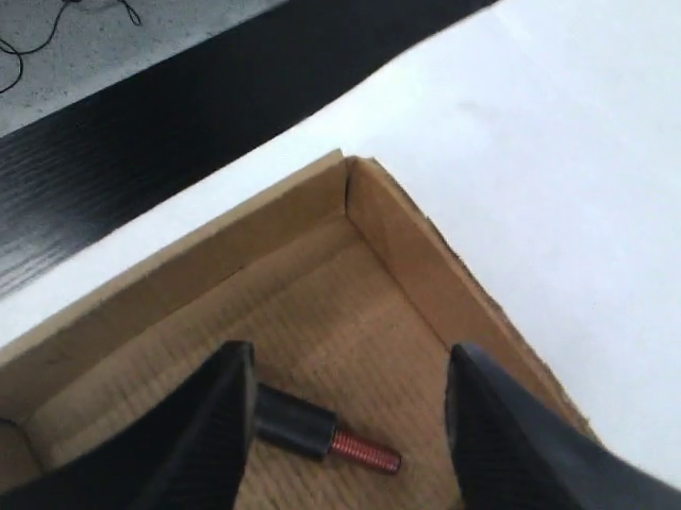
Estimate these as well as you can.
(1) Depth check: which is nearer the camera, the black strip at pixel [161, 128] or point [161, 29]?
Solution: the black strip at pixel [161, 128]
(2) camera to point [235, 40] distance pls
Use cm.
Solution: roughly 26.6 cm
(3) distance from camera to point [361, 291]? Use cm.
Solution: roughly 22.4 cm
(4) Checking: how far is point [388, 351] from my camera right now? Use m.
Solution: roughly 0.217 m
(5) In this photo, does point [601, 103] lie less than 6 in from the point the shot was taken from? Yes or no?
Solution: no
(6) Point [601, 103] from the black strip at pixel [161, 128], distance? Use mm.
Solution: roughly 220 mm
